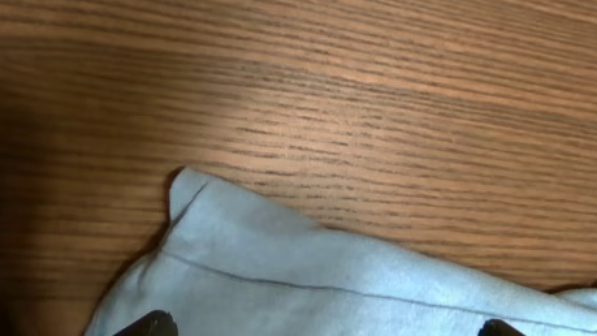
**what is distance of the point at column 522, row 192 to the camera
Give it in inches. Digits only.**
7.1

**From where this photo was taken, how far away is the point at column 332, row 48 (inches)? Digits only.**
6.3

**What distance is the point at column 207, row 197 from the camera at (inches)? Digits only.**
6.0

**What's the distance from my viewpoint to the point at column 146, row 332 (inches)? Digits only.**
3.3

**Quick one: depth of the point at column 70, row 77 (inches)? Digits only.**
5.6

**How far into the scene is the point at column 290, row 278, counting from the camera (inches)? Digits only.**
6.3

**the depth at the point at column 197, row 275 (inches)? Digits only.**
6.0

